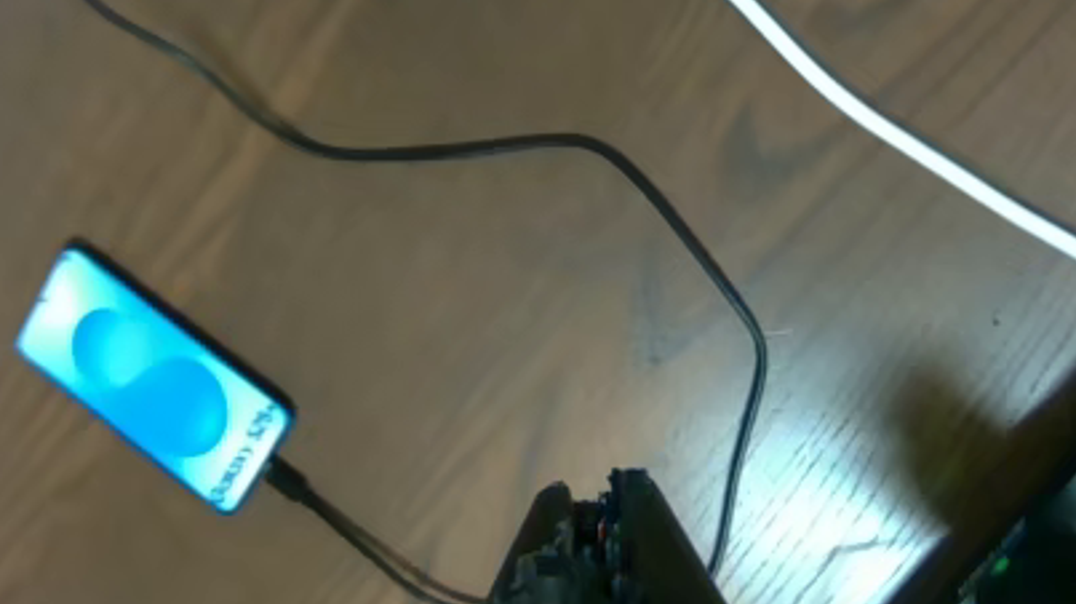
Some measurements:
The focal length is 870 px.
To hold on to the phone with a single half-width crop, which side should I cut away, right or left?
A. right
B. left
A
Could the gripper sweep through the whole left half of the photo and hit the phone?
A. no
B. yes
B
